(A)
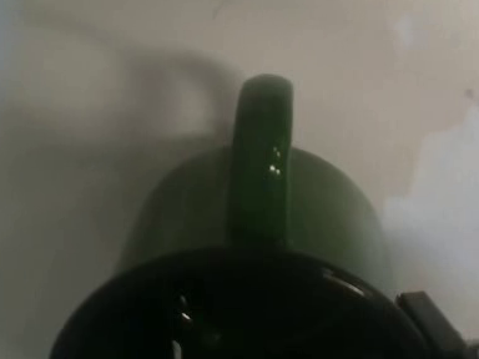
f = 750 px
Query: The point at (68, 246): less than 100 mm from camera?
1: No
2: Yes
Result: 1: No
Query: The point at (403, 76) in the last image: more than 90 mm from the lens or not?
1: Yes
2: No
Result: 1: Yes
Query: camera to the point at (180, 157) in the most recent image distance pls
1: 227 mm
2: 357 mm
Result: 1: 227 mm
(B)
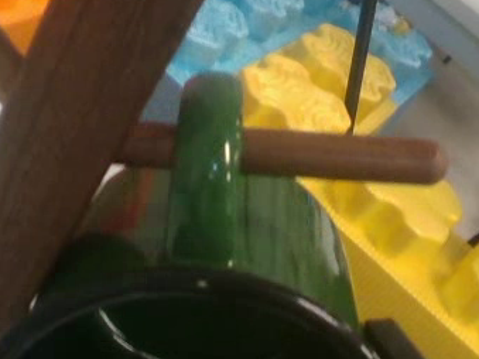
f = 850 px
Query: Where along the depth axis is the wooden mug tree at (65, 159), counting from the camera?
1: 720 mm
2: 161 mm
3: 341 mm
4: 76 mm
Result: 2: 161 mm
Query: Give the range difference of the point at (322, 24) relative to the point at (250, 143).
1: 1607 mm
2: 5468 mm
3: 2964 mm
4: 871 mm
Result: 4: 871 mm
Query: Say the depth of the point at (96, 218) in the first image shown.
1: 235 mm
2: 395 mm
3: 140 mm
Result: 1: 235 mm
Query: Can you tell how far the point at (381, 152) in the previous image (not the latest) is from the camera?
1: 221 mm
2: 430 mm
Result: 1: 221 mm
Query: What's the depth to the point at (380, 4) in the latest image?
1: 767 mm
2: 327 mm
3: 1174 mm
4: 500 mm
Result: 3: 1174 mm
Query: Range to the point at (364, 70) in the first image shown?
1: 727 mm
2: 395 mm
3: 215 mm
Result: 3: 215 mm
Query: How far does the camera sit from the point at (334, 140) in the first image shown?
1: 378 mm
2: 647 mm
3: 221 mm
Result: 3: 221 mm
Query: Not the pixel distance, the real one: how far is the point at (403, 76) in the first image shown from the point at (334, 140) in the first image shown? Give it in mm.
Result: 26 mm.
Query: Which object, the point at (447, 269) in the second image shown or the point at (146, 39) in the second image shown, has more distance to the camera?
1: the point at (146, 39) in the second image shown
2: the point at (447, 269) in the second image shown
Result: 2: the point at (447, 269) in the second image shown
